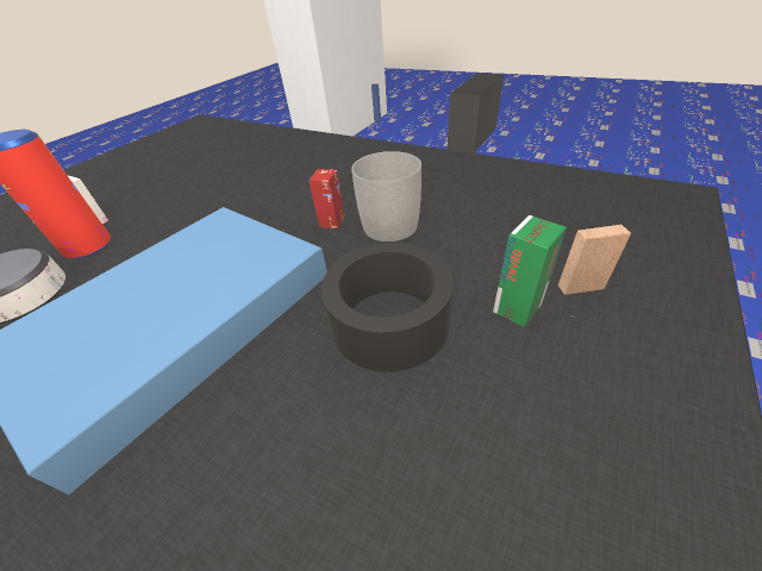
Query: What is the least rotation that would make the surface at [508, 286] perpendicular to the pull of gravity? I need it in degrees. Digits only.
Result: 90
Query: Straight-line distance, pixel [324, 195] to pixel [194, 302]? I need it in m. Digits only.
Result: 0.180
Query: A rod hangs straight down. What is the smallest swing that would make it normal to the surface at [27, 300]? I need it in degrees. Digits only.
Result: 90
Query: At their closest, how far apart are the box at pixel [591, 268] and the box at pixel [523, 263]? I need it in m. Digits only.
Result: 0.027
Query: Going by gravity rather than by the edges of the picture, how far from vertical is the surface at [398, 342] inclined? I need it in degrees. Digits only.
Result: 0
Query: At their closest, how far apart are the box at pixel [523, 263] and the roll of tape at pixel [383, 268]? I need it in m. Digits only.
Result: 0.039
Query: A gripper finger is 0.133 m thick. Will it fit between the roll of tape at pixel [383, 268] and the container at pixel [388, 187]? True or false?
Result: false
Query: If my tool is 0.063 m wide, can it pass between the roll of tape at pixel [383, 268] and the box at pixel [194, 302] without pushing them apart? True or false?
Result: false
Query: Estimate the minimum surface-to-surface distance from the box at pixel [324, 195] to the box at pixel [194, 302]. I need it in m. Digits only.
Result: 0.061
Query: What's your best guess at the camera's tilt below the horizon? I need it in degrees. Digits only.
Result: 43
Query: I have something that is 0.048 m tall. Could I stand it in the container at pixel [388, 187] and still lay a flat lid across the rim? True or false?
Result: true
